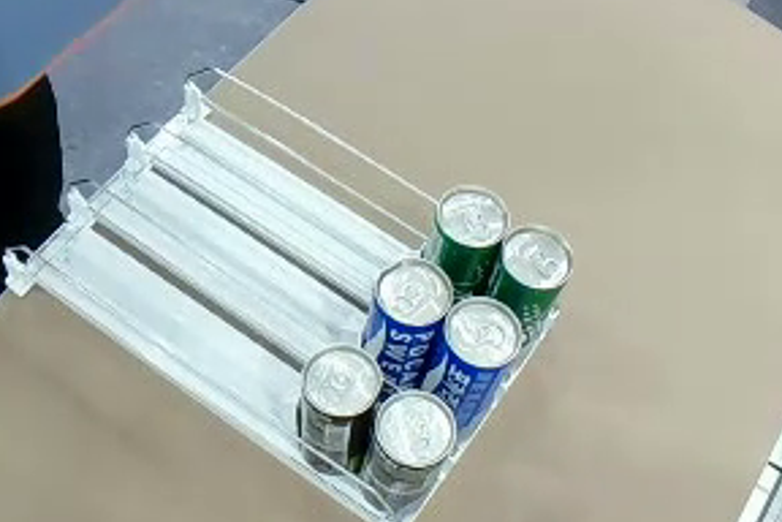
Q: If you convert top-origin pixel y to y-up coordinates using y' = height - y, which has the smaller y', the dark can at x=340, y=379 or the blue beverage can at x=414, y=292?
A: The dark can.
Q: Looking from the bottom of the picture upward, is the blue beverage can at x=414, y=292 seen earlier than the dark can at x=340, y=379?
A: No.
